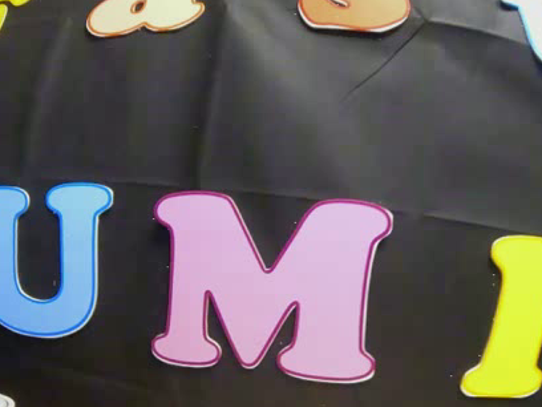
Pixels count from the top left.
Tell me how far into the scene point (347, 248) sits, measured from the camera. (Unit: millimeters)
Depth: 590 mm.

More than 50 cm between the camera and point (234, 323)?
Yep.

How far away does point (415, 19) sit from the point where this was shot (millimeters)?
I'd say 659 mm.

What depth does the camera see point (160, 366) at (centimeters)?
Depth: 62.9 cm.

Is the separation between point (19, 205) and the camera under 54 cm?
Nope.

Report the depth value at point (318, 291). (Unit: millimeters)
589 mm or so.

